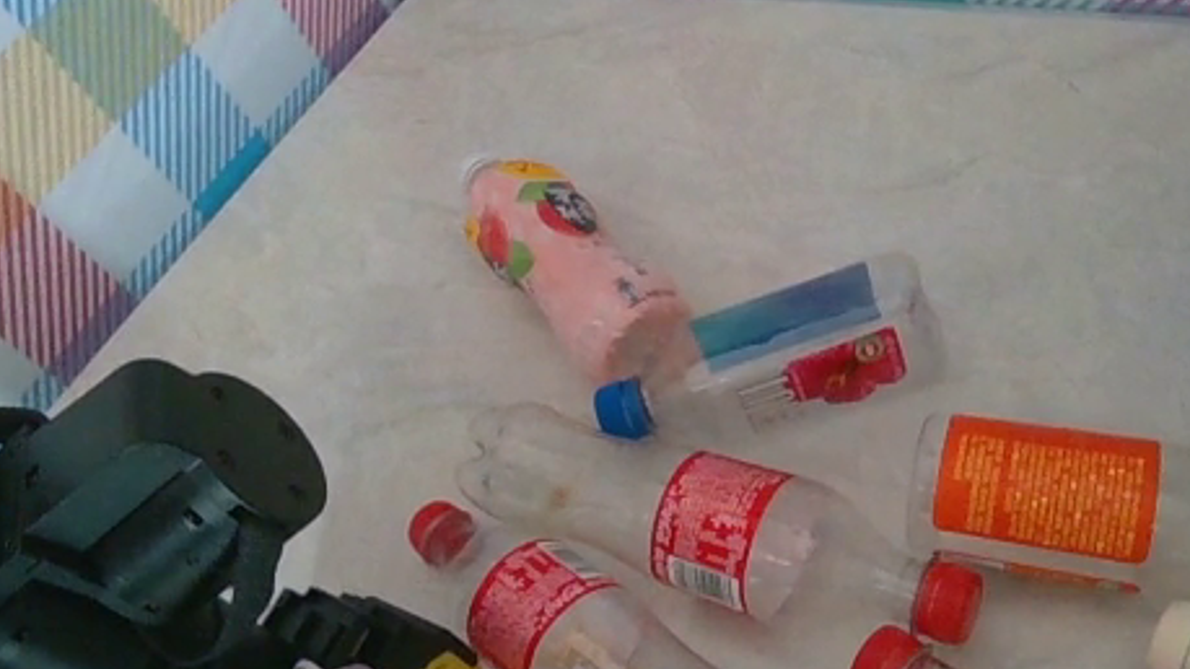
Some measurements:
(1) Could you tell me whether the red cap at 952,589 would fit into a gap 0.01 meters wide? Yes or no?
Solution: No.
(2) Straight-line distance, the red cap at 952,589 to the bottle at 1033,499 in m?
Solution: 0.044 meters or so.
